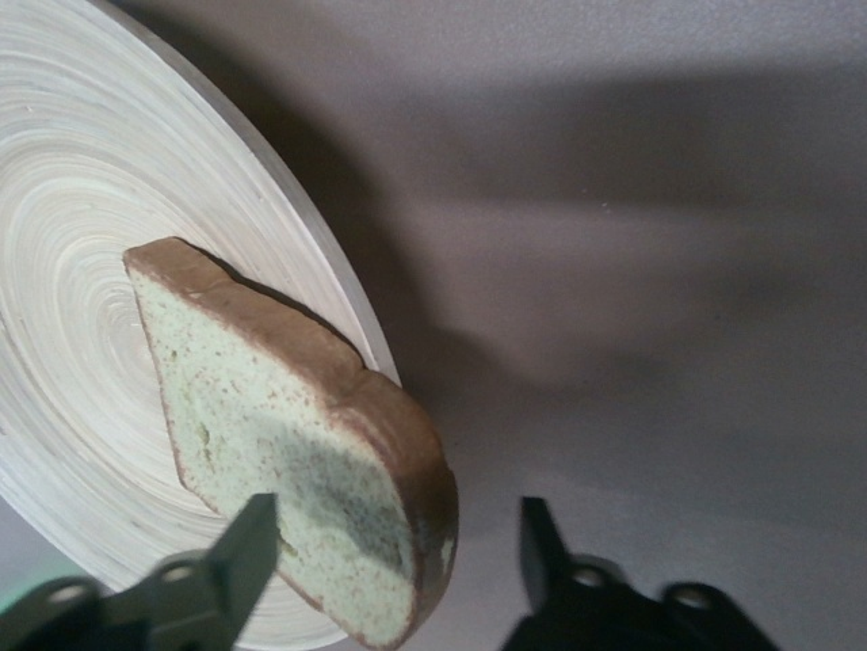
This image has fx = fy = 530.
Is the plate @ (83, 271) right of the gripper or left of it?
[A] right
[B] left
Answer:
B
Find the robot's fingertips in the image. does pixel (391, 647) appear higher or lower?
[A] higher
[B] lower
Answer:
B
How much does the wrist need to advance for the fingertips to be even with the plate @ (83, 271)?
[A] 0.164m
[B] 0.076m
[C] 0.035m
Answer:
B
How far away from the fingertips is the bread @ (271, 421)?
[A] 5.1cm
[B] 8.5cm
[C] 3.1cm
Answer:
A
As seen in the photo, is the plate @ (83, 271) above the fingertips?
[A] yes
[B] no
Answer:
A
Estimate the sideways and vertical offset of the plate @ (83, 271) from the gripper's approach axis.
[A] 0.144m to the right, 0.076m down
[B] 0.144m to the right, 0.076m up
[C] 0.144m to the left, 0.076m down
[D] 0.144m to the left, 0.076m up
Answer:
D
